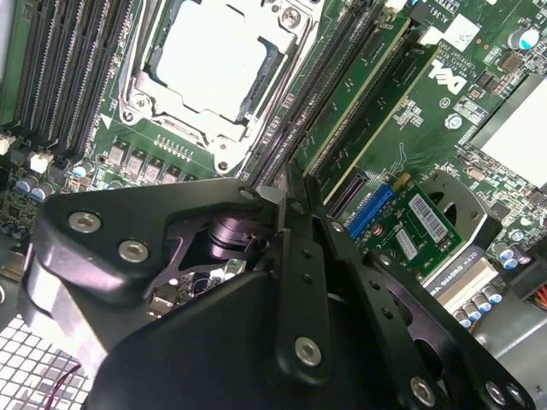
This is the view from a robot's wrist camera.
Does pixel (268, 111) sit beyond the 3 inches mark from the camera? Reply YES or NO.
YES
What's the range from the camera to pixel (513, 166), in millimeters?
Somewhere near 177 millimeters.
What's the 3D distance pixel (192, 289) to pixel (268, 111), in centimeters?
Just about 12.9 centimeters.
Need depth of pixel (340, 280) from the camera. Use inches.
Looks like 4.2 inches.
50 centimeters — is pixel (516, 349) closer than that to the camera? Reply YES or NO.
YES
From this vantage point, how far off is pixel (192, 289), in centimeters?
Close to 22.8 centimeters.
